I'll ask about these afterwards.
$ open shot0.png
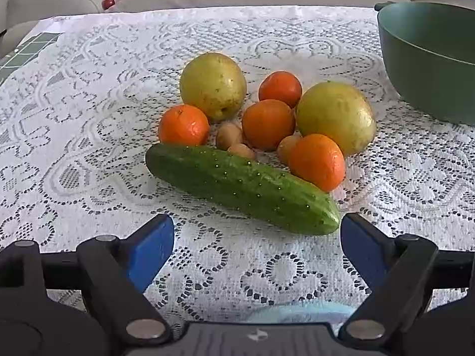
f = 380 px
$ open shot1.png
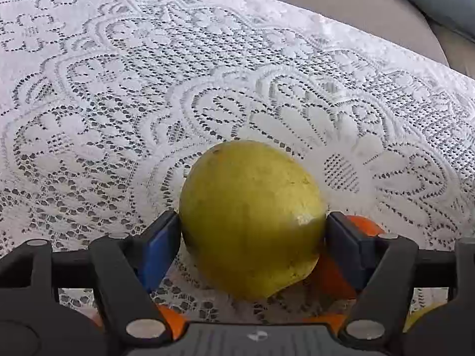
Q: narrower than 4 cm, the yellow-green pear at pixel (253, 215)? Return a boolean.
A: False
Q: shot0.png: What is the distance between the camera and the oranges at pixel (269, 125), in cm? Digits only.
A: 31.5
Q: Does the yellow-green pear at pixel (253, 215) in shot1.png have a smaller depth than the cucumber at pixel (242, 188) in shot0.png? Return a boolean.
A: True
